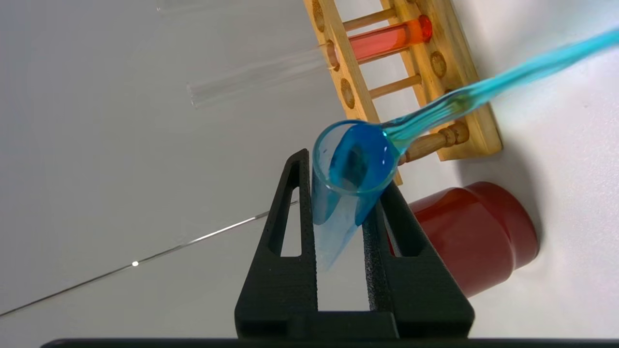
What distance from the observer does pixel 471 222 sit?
21.6 cm

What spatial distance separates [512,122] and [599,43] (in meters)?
0.069

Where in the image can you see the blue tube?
(338, 207)

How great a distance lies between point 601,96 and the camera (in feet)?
0.485

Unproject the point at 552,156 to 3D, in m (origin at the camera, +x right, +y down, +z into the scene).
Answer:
(0.147, -0.009, 0.185)

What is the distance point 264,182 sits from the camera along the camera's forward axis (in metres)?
0.423

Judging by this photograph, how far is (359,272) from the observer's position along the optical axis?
43.5 cm

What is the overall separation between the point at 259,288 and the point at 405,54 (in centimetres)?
25.4

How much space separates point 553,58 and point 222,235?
0.381 m

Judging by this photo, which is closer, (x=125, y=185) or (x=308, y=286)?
(x=308, y=286)

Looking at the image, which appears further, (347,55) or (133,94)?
(133,94)

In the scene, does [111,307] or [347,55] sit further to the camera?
[111,307]

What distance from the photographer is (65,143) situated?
1.300 feet

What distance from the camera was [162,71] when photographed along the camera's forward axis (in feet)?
1.344

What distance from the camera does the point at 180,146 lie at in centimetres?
41.2

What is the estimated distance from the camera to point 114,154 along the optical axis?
0.403 meters

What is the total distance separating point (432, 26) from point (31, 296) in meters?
0.539

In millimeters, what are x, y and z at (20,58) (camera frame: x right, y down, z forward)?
(-359, -142, 389)
